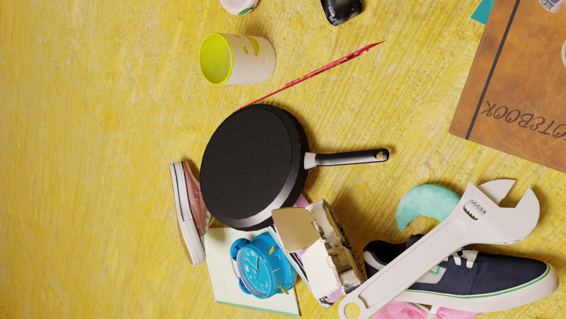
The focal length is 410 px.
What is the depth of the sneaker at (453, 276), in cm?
52.2
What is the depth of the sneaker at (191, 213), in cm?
85.8
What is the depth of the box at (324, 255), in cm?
57.8
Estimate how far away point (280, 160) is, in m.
0.649
